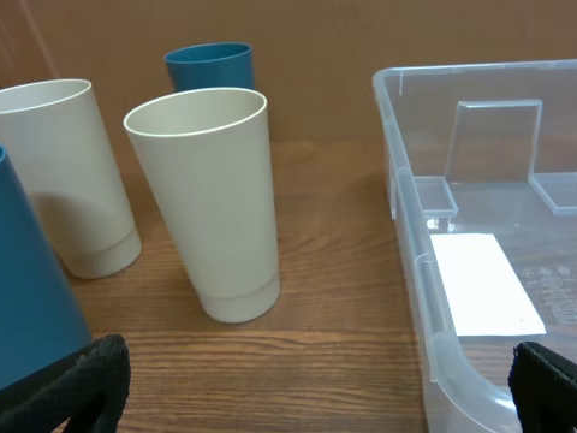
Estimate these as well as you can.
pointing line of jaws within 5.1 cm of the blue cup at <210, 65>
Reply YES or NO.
NO
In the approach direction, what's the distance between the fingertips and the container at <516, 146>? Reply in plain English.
Projected onto the approach axis, the distance from the fingertips to the container at <516, 146> comes to 35.5 cm.
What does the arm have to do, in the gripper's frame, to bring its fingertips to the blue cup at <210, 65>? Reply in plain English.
The fingertips will meet the blue cup at <210, 65> after a gripper-frame move of 10.7 cm to the left, 3.9 cm up and 32.5 cm forward.
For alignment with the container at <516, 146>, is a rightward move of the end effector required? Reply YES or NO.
YES
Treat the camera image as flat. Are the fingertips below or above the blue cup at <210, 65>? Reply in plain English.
The fingertips appear below the blue cup at <210, 65> in the camera image.
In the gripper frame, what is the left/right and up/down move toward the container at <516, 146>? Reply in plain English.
The sideways and vertical offset from the gripper's axis to the container at <516, 146> is 21.5 cm to the right and 4.7 cm down.
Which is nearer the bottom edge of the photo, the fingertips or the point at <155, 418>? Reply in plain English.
The point at <155, 418> is nearer the bottom of the photo than the fingertips.
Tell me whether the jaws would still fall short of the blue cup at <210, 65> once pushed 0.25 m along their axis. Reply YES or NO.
YES
